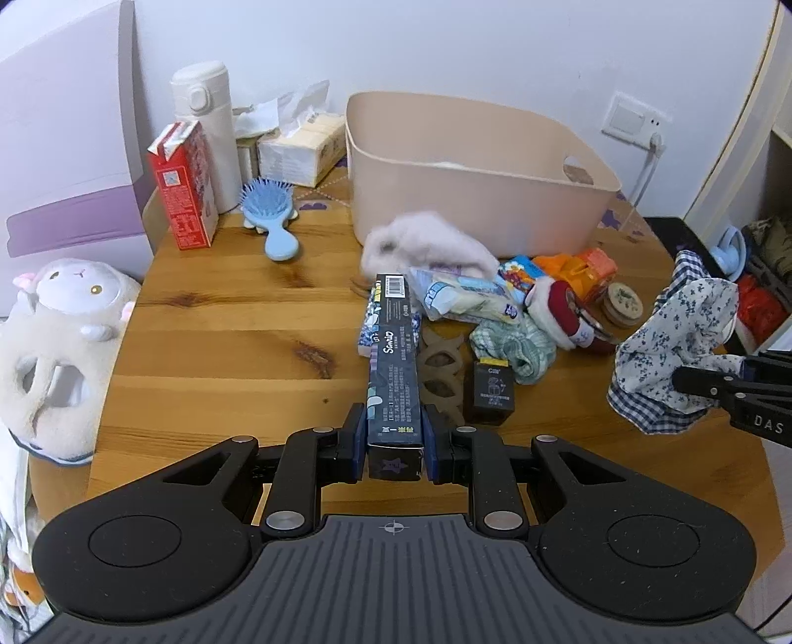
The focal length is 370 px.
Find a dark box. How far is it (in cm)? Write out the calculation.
Pixel: (391, 405)
Endpoints: (369, 378), (416, 377)
Size in the image = √((416 − 369)² + (378 − 377)²) = 47 px
Actual size ≈ 1.8 cm
Depth = focal length × actual size ÷ size in the image = 370 × 1.8 ÷ 47 = 14.2 cm
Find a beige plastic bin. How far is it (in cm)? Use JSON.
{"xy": [479, 177], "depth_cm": 28.9}
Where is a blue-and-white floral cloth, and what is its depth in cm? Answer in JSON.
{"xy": [691, 318], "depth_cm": 18.5}
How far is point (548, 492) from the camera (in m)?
0.076
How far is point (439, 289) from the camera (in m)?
0.262
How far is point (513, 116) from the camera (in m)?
0.432
